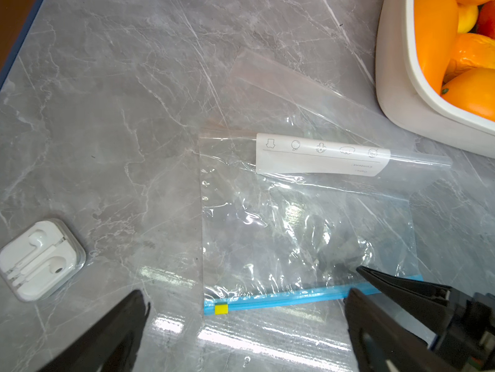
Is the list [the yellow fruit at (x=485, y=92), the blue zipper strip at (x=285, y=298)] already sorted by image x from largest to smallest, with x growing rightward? Yes.
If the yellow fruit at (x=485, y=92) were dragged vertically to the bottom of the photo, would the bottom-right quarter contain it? Yes.
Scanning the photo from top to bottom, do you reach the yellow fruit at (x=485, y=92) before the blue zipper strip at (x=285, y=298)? Yes.
